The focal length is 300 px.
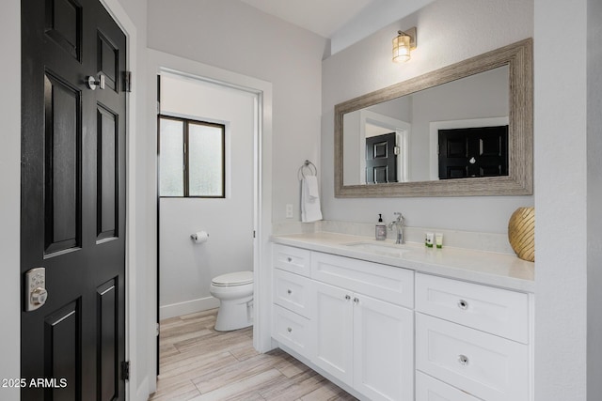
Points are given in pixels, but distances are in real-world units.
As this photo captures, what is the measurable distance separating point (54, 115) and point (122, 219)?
0.67 meters

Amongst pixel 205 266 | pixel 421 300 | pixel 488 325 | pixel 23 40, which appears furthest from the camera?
pixel 205 266

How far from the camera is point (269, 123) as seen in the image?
2.39m

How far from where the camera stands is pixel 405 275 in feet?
4.77

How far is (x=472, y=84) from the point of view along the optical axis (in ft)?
5.76

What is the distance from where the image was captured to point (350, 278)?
68.1 inches

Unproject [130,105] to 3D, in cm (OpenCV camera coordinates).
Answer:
(-90, -50, 159)

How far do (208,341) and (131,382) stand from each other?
100 centimetres

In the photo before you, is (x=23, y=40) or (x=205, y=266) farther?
(x=205, y=266)

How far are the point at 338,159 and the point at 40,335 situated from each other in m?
2.12

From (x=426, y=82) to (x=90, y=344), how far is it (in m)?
2.26

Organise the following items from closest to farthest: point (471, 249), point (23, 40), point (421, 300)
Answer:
point (23, 40)
point (421, 300)
point (471, 249)

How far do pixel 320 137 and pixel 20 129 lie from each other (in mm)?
2159

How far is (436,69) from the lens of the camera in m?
1.91

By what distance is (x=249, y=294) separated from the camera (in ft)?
9.02

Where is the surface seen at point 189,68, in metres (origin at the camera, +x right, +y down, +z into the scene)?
(-0.74, -0.88, 2.01)

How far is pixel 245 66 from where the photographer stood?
228cm

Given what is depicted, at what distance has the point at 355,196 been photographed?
243 cm

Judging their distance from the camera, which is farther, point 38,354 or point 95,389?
point 95,389

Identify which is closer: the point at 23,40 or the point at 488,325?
the point at 23,40

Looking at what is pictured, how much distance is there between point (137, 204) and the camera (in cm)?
168

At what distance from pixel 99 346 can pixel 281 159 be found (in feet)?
5.46

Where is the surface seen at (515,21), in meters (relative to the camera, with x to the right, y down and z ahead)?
(1.11, -0.93, 1.57)
